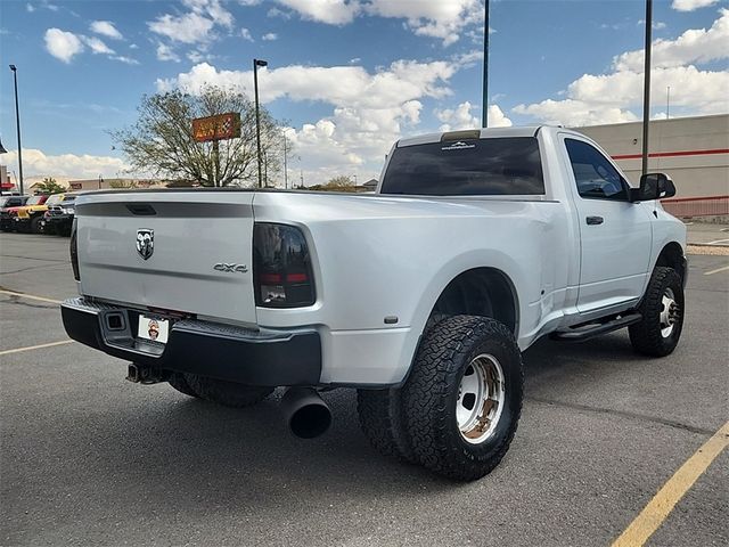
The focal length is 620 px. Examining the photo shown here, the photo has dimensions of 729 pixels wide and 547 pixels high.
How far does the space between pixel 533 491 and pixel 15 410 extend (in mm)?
3582

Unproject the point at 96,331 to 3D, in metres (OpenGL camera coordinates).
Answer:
(-1.42, -0.31, -3.30)

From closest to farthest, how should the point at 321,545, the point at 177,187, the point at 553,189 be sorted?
the point at 321,545 < the point at 177,187 < the point at 553,189

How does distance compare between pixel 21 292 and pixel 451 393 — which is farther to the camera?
pixel 21 292

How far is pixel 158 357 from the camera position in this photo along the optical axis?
2.99m

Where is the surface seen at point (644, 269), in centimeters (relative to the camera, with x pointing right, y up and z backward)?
(237, 3, -528)

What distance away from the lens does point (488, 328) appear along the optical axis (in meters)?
3.20

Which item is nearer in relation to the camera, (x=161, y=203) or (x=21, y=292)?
(x=161, y=203)

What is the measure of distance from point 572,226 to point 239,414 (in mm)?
2630

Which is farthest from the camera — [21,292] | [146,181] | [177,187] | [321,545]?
[146,181]

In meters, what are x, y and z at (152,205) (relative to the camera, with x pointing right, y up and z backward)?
(-1.03, 0.33, -3.03)

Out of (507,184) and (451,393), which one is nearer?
(451,393)

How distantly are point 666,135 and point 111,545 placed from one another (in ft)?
117

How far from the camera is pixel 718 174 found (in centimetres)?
3191

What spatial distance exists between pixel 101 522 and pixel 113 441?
3.48 ft

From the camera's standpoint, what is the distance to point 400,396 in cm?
304

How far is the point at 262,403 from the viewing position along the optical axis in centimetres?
456

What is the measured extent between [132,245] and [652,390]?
12.5 ft

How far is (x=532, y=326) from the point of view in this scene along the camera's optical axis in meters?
3.85

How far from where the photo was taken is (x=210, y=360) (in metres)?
2.73

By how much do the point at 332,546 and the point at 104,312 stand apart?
1.70 meters

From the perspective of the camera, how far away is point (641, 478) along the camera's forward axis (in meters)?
3.21

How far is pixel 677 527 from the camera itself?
273 cm
